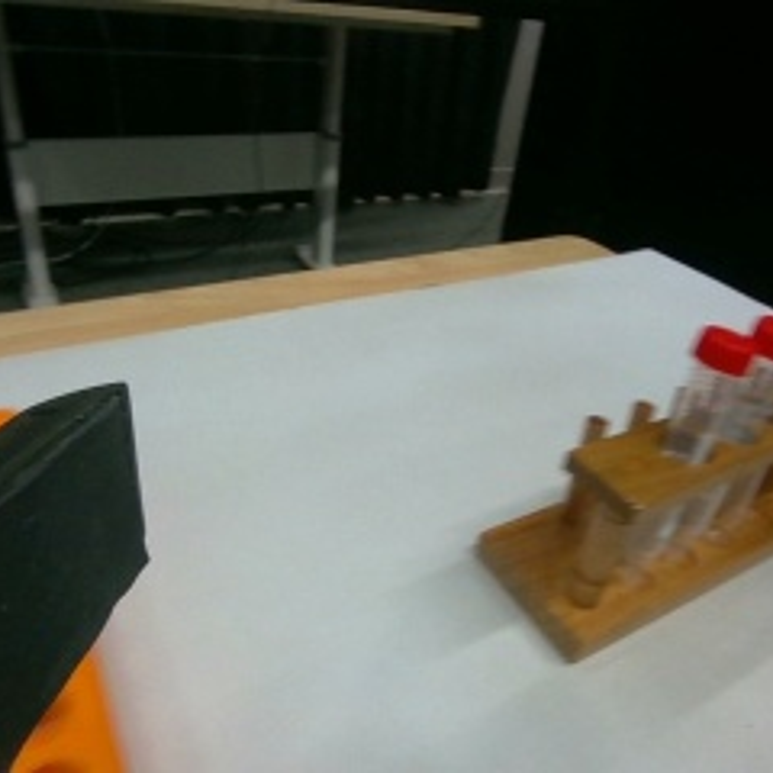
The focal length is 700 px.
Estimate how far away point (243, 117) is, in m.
2.016
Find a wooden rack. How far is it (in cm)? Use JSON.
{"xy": [594, 597], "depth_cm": 28.4}
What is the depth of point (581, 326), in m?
0.548
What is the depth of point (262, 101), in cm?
202.1
